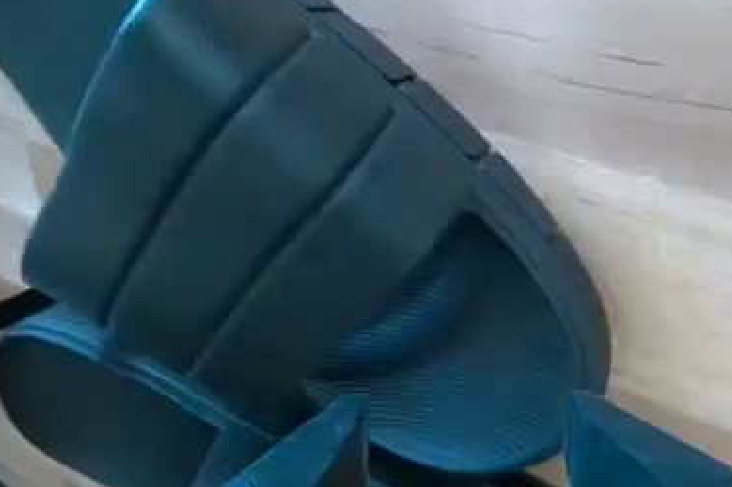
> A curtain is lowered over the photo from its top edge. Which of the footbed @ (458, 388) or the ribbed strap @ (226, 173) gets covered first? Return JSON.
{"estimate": "the ribbed strap"}
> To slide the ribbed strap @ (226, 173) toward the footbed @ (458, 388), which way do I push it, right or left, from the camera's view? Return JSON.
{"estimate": "right"}
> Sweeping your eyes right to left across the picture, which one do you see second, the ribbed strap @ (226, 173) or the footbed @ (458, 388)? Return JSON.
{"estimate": "the ribbed strap"}
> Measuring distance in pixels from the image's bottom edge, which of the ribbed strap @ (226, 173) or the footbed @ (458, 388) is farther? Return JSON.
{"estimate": "the ribbed strap"}
